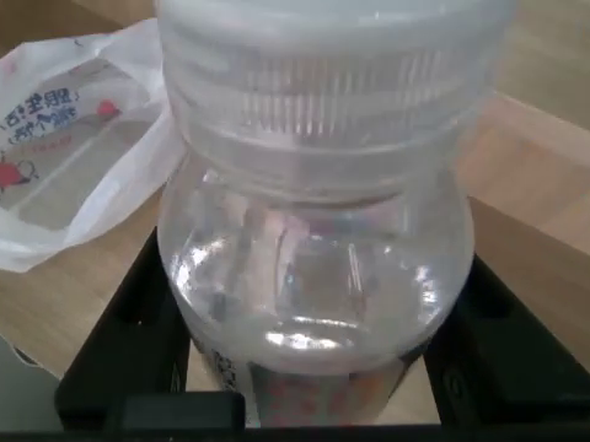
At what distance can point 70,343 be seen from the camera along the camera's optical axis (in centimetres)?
39.3

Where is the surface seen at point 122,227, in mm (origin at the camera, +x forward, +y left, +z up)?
(461, 207, -8)

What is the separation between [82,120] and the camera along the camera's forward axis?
50.1 centimetres

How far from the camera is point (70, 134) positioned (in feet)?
1.602

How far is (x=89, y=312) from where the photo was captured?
0.410 m

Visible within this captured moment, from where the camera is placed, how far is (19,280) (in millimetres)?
410

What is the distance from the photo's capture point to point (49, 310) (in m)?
0.403

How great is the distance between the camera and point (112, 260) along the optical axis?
17.31 inches

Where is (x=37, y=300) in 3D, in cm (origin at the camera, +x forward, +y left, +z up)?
(40.5, 27.8, -8.6)

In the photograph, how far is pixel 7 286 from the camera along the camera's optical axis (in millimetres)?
404

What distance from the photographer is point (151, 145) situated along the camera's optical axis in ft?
1.428
